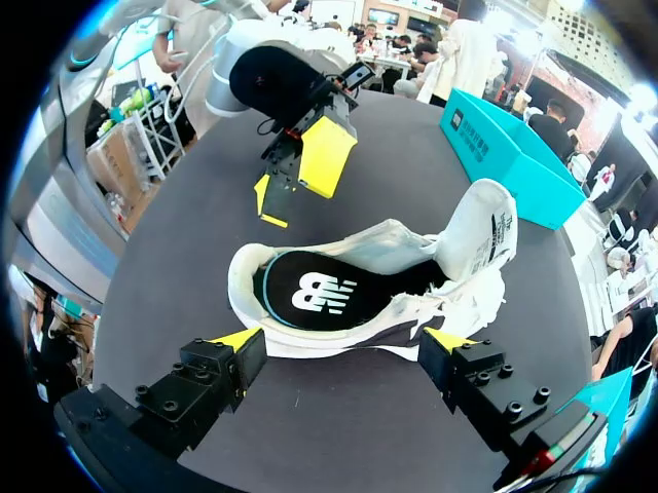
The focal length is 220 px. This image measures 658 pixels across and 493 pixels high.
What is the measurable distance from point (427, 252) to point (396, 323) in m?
0.066

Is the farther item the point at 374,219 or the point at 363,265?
the point at 374,219

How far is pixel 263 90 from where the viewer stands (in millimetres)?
135

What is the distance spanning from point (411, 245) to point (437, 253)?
24 mm

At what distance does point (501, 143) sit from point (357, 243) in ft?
1.147

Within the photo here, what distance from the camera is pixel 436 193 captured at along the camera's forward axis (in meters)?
0.349

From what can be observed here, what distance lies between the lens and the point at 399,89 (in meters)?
1.712

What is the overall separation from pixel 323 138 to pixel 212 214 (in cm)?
25.0

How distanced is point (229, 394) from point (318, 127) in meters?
0.142

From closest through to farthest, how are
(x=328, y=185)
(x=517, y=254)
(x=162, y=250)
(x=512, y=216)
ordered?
(x=512, y=216) < (x=328, y=185) < (x=162, y=250) < (x=517, y=254)

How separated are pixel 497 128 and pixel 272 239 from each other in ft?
1.425

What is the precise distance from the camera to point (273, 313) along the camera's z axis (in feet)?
0.446

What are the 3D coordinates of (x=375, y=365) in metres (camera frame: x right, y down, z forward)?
(0.033, 0.117, 0.201)

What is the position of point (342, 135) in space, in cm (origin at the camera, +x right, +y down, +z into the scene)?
(-0.1, -7.2, 11.9)

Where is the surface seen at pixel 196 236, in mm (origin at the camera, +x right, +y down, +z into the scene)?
(-211, -23, 258)

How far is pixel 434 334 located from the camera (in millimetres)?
97

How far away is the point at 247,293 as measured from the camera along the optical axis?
0.400 feet

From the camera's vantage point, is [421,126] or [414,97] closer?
[421,126]

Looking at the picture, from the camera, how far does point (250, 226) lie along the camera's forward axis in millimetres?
275

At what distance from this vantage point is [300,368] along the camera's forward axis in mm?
193

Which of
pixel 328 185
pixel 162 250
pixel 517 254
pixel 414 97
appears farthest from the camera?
pixel 414 97

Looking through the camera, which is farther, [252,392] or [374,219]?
[374,219]

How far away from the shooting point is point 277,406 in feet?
0.553
